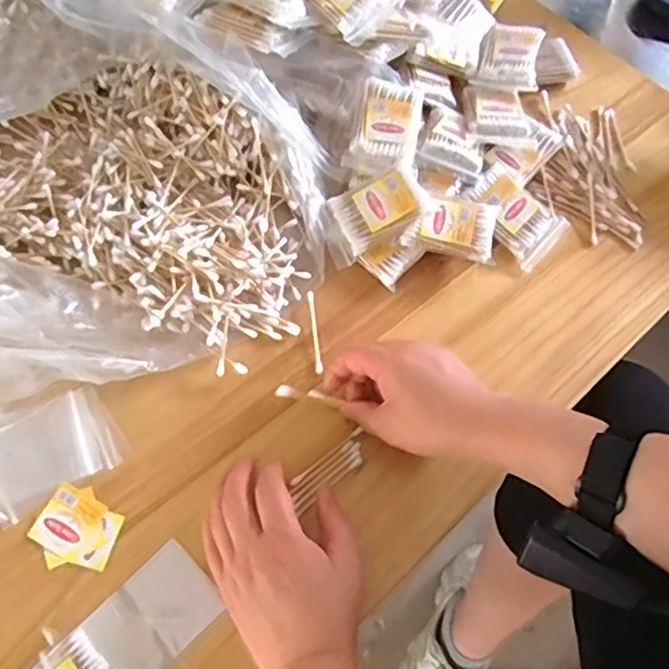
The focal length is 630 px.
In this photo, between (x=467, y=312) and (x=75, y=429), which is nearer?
(x=75, y=429)

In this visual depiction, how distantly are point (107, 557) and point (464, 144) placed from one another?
45.1 centimetres

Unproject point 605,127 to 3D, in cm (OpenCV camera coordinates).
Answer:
(26.9, -20.6, 62.8)

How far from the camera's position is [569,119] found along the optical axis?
630 millimetres

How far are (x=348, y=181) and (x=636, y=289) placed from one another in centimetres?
27.2

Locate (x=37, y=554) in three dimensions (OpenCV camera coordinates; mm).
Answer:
(-208, 154, 442)

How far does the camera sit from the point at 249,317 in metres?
0.507

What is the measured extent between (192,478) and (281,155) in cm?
27.4

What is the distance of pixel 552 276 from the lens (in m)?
0.561

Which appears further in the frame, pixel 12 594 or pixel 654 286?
pixel 654 286

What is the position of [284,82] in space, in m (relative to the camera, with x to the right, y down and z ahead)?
(-0.044, -0.225, 0.564)

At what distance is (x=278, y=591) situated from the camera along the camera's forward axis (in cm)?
39.1

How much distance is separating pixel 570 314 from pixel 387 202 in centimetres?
18.5

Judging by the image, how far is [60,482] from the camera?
1.502ft

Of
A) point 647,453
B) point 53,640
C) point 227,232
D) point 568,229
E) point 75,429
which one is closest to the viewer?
point 647,453

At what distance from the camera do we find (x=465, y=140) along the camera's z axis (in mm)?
578

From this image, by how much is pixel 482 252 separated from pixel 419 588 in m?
0.595

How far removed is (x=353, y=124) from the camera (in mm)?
585

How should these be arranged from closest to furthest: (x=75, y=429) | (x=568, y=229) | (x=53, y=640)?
(x=53, y=640)
(x=75, y=429)
(x=568, y=229)

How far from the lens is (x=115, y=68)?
58.4cm

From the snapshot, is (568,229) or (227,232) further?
(568,229)

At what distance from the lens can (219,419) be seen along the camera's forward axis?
488mm

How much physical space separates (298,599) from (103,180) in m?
0.376
